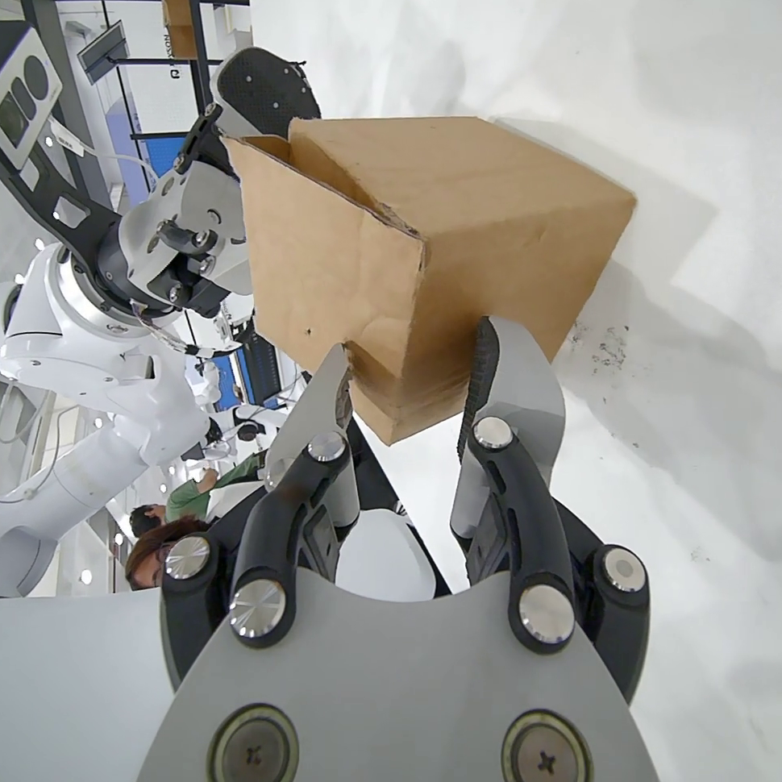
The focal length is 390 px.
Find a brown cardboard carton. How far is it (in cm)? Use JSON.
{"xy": [388, 233], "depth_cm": 8.6}
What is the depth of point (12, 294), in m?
0.25
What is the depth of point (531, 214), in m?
0.10
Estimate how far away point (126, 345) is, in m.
0.26
